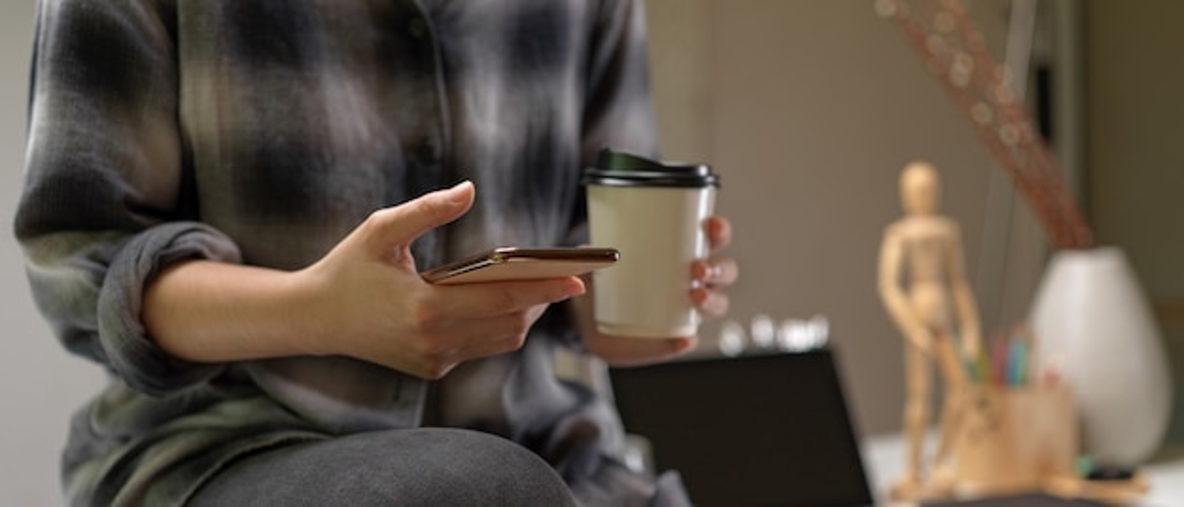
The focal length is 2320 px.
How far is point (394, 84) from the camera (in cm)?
155.4
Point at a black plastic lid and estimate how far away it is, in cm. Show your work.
Location: (645, 173)
Endpoints: (587, 169), (717, 178)
Size in pixels = sqrt((717 - 587)^2 + (178 - 169)^2) = 130 px
Real size: about 8.9 cm
Depth = focal length * real size / size in pixels = 2320 * 8.9 / 130 = 158.8 cm
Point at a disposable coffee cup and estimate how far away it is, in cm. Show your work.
Location: (647, 241)
Endpoints: (647, 337), (649, 159)
Size in pixels = sqrt((649 - 647)^2 + (337 - 159)^2) = 178 px
Real size: about 12.2 cm
Depth = focal length * real size / size in pixels = 2320 * 12.2 / 178 = 159.0 cm
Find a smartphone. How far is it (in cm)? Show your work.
Location: (522, 265)
Endpoints: (422, 275), (619, 256)
Size in pixels = sqrt((619 - 422)^2 + (275 - 256)^2) = 198 px
Real size: about 12.0 cm
Depth = focal length * real size / size in pixels = 2320 * 12.0 / 198 = 140.6 cm
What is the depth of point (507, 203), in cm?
160.5
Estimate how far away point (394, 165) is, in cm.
154.9
